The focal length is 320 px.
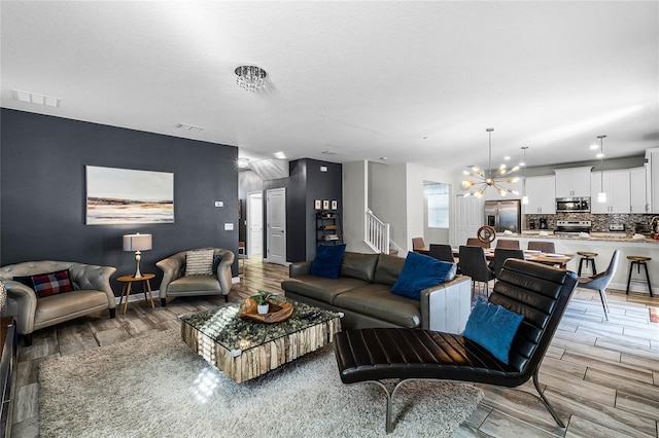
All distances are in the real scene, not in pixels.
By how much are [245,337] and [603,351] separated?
3.33 meters

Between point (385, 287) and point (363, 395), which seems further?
point (385, 287)

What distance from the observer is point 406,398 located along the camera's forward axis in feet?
7.29

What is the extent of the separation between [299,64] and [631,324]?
4754 mm

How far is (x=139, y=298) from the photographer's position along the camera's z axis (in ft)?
16.1

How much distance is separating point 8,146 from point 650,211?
1005 cm

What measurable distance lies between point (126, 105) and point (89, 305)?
2.39 m

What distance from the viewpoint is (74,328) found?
3.65 metres

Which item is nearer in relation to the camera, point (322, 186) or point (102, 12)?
point (102, 12)

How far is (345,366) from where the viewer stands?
6.35 feet

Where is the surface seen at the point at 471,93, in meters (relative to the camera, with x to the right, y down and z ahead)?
(1.52, -1.36, 3.43)

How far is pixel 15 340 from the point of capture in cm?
283

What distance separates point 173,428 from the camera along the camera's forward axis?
1943mm

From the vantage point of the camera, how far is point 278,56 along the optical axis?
2.63 meters

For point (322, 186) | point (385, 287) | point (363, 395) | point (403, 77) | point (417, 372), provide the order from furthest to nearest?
point (322, 186)
point (385, 287)
point (403, 77)
point (363, 395)
point (417, 372)

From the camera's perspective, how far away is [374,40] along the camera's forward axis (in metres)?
2.42

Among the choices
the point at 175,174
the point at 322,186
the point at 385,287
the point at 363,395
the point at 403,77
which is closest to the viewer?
the point at 363,395

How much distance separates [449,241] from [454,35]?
26.3 ft

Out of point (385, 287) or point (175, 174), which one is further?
point (175, 174)

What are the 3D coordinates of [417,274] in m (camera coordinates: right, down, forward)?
(0.90, 0.56, 3.26)

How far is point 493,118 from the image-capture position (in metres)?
4.30

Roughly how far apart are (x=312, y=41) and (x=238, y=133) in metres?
2.99

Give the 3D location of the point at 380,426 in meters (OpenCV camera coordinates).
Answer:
(0.31, 1.26, 1.94)
